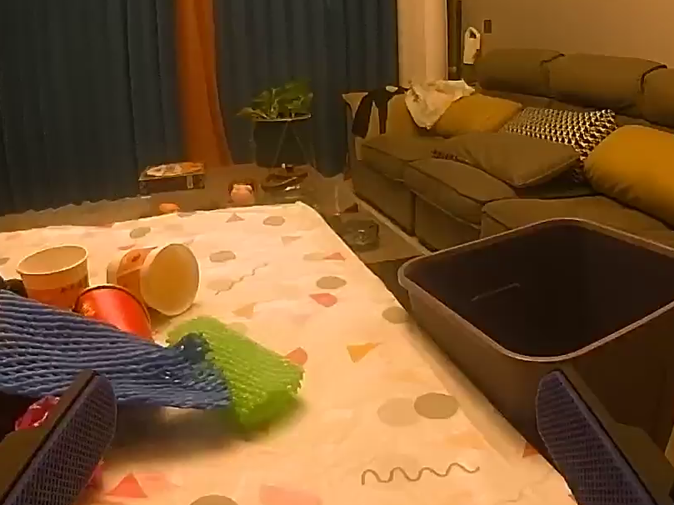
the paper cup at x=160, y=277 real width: 6.1 centimeters
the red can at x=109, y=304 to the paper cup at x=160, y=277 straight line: 10.0 centimeters
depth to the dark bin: 53.1 centimeters
